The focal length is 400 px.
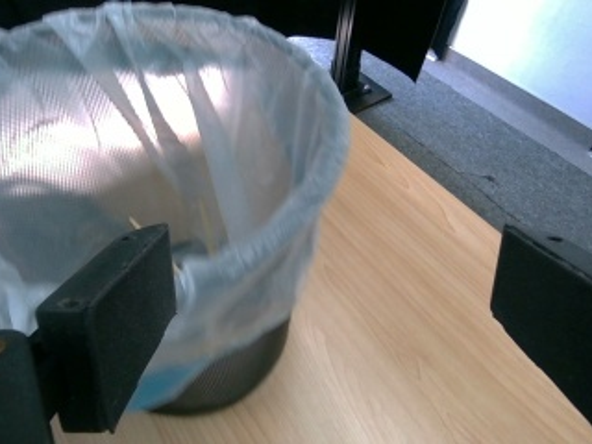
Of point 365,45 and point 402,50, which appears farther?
point 365,45

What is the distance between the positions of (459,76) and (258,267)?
194.7cm

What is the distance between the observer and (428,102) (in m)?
1.704

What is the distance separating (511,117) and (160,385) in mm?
1816

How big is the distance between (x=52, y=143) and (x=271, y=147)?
16.3cm

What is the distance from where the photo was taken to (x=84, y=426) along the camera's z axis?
0.222 ft

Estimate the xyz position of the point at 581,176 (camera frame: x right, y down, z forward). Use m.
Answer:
(1.049, -0.167, 1.461)

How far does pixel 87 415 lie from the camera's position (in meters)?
0.067

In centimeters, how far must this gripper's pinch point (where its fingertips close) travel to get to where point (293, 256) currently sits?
9.0

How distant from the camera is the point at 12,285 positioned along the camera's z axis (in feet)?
0.507

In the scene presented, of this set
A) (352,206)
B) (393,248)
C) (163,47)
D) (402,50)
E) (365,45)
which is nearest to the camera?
(163,47)

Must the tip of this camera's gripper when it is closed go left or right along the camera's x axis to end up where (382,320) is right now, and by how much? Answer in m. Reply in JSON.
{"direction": "right", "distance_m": 0.084}

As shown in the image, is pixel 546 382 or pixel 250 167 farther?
pixel 546 382

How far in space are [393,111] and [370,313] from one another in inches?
54.11

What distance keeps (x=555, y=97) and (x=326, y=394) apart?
1.668 meters

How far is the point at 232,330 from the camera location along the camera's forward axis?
19.9cm

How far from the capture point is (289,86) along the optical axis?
258 millimetres

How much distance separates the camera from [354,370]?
40.0 cm

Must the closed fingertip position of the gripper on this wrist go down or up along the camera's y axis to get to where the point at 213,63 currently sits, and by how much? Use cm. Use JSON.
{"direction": "up", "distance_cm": 12.4}

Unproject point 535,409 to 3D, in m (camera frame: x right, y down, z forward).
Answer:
(0.230, 0.180, 0.382)

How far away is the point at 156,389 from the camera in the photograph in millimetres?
201

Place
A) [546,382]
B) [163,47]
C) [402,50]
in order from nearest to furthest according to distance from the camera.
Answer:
[163,47], [546,382], [402,50]

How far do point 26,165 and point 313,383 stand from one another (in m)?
0.308

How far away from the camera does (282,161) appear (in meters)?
0.284

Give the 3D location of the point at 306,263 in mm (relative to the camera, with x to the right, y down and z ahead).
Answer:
(6, 25, 240)

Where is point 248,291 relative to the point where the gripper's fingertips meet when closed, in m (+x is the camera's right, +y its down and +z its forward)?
(-0.030, 0.024, 0.065)
